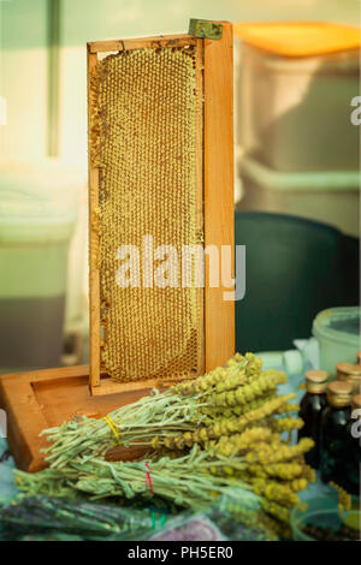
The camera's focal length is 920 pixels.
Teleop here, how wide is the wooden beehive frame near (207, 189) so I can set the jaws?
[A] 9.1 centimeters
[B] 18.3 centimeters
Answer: [B] 18.3 centimeters
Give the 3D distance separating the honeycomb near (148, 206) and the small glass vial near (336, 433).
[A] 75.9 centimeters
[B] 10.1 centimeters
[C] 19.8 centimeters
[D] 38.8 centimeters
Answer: [D] 38.8 centimeters
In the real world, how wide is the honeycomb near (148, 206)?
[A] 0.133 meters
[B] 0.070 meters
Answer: [A] 0.133 meters
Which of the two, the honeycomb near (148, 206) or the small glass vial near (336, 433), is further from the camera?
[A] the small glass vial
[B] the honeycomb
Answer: [B] the honeycomb
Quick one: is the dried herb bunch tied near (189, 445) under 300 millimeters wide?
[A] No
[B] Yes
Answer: [B] Yes
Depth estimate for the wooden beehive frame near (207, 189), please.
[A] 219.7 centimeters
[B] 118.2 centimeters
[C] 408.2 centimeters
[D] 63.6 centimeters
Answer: [B] 118.2 centimeters
